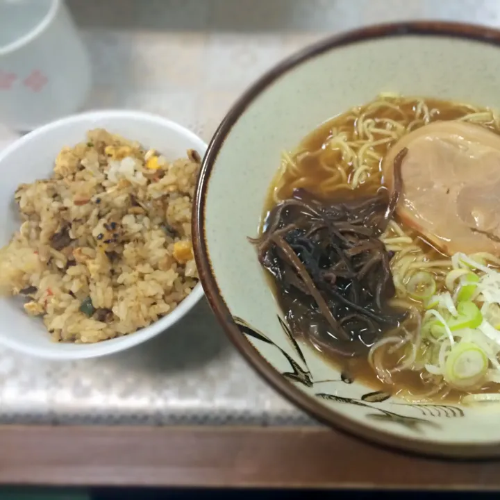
Operator: Is the chopped green onion at (466, 364) small enough across to fit a 4.2 centimetres opening? Reply YES or NO.
Robot: YES
Operator: Report the depth value at the sliced chashu pork. Measure in centimeters.
Robot: 32.6 centimetres
